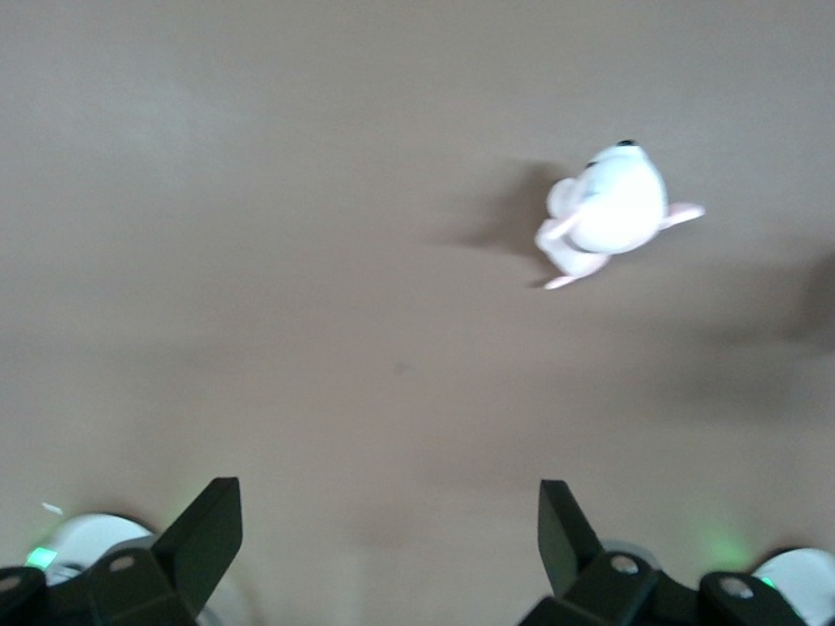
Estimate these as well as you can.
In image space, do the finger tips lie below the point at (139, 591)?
no
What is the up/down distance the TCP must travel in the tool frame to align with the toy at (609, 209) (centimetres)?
up: 14.0cm
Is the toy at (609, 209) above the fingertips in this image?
yes
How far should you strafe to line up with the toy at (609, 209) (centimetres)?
right: 19.4cm
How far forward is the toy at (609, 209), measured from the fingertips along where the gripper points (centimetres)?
34.4cm
